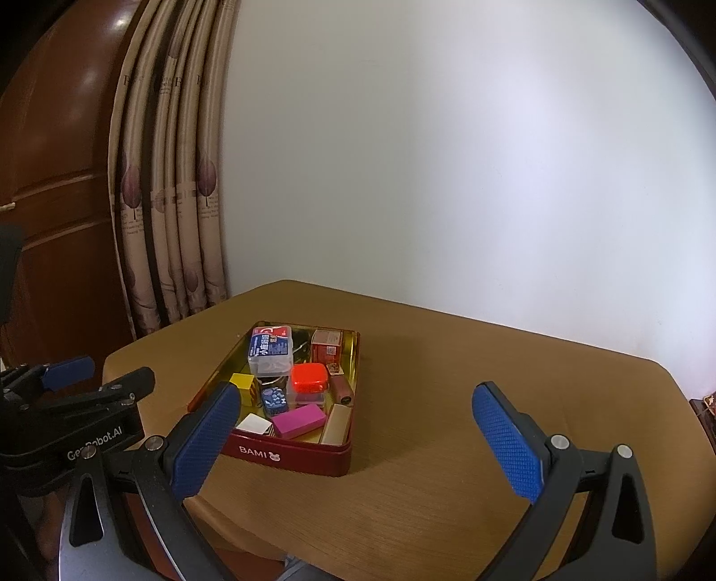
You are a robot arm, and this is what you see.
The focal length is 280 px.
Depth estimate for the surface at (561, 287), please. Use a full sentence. In this image, the depth of the surface at (561, 287) is roughly 468 millimetres.
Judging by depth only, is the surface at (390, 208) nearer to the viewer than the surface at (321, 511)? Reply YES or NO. NO
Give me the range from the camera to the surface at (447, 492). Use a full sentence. The surface at (447, 492) lies at roughly 215 millimetres from the camera.
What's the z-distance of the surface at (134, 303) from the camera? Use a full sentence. The depth at the surface at (134, 303) is 676 millimetres.
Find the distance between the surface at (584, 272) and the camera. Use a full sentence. The z-distance from the camera to the surface at (584, 272) is 430 millimetres.
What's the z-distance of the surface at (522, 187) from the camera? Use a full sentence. In camera coordinates, the surface at (522, 187) has a depth of 446 millimetres.
